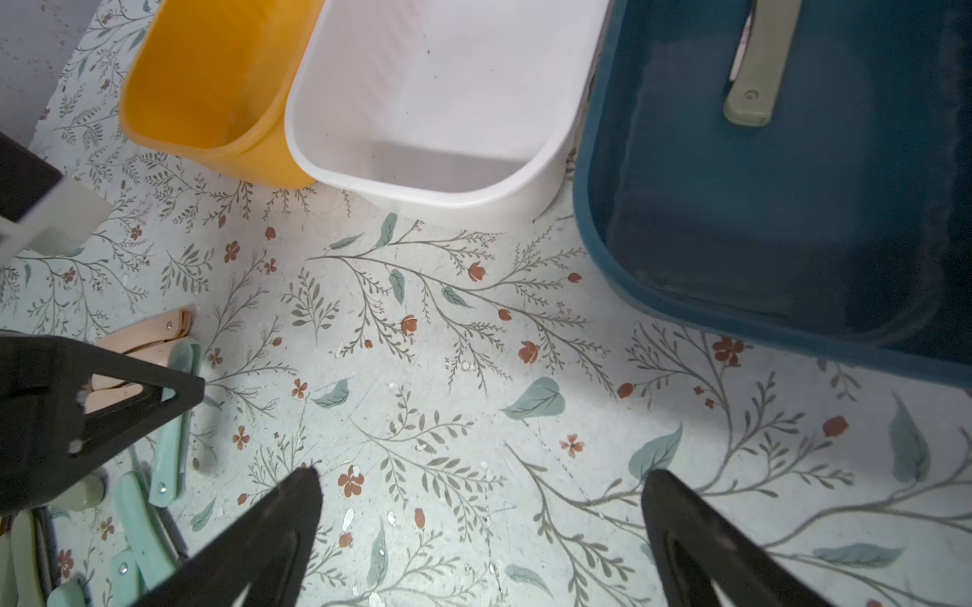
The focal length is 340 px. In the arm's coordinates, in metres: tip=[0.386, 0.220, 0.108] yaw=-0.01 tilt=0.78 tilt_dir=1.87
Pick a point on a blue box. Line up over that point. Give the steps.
Blue box: at (736, 220)
Where the gripper would land: (534, 448)
Error right in the picture ≈ 0.108 m
Error up in the picture ≈ 0.106 m
Picture right, in the arm's axes = (cos(yaw), sin(yaw)) = (cos(-0.01), sin(-0.01)) = (1.000, -0.010)
Picture up, in the arm's axes = (-sin(yaw), cos(yaw)) = (0.010, 1.000)
Move = error right × picture right + error up × picture up = 0.108 × (1.000, -0.010) + 0.106 × (0.010, 1.000) = (0.109, 0.105) m
Target = tip + move = (0.386, 0.220) + (0.109, 0.105) = (0.495, 0.325) m
Length of the move = √(0.109² + 0.105²) = 0.151 m
Lined up before moving (within 0.02 m)? 0.151 ≥ 0.02, so no
